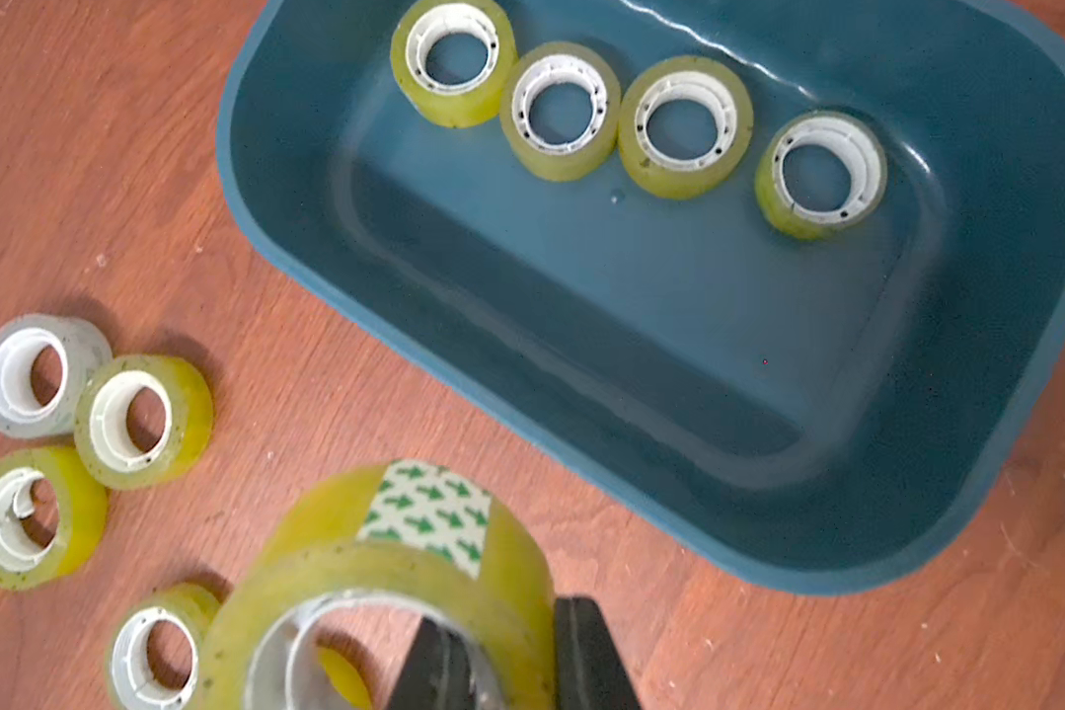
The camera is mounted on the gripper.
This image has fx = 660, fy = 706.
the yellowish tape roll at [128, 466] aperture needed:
51 mm
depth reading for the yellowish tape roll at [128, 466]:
254 mm
